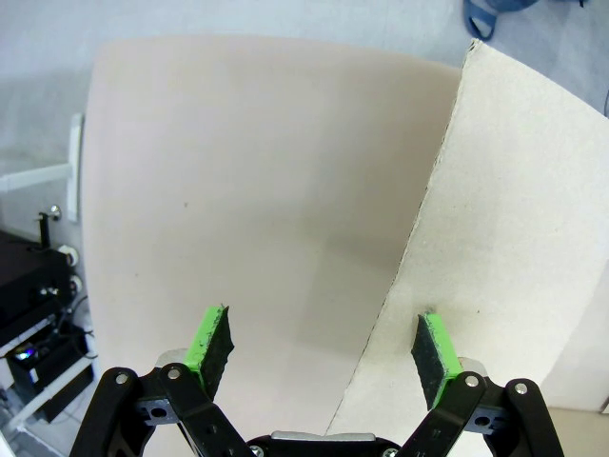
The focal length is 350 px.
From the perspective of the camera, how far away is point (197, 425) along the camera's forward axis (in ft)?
0.238

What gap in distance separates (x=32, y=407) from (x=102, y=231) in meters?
1.444

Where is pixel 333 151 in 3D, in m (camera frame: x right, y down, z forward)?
(0.021, -0.060, 0.250)

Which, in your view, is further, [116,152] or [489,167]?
[116,152]

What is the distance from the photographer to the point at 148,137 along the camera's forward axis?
0.273m

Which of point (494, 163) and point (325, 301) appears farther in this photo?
point (325, 301)

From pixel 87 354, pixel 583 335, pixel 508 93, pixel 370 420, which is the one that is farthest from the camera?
pixel 87 354

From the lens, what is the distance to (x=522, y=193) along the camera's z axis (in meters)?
0.121

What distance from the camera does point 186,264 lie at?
298mm

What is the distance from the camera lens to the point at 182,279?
0.303m

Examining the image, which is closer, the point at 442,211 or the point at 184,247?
the point at 442,211

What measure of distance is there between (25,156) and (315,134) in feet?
5.906

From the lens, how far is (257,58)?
0.241 meters

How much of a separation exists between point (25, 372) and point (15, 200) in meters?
0.895

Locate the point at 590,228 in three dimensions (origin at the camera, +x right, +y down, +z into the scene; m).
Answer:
(0.132, -0.002, 0.120)

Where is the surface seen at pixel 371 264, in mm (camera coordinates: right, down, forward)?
(53, 24, 268)

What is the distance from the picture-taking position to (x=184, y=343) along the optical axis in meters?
0.322

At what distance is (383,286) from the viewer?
27.0cm

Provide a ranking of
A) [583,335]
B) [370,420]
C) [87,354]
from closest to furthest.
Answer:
1. [370,420]
2. [583,335]
3. [87,354]

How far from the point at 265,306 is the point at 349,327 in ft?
0.247

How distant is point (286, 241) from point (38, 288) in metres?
1.396

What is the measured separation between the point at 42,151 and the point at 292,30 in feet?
4.192

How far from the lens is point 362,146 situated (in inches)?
9.67
